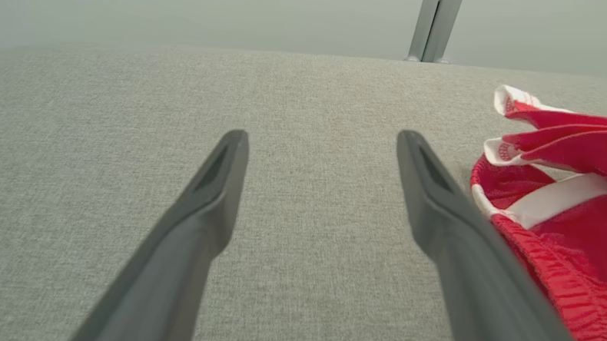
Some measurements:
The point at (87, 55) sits 14.9 in from the camera.
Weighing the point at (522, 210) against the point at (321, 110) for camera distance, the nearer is the point at (522, 210).
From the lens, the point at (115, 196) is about 9.3 in away.
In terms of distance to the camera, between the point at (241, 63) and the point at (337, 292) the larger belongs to the point at (241, 63).
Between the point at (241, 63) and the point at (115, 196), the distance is 7.9 in.
